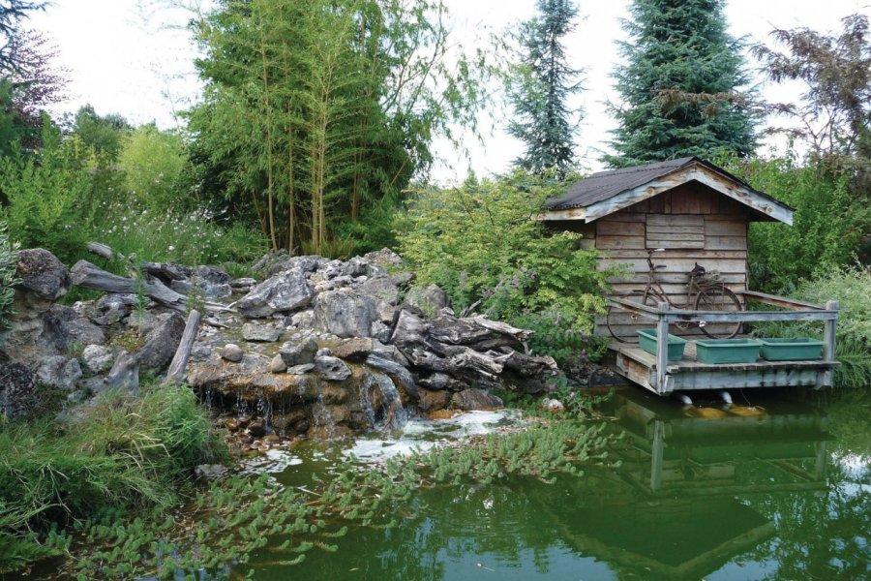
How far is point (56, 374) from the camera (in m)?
4.96
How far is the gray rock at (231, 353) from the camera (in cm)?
598.8
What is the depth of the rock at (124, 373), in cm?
513.7
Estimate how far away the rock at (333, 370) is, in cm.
596.5
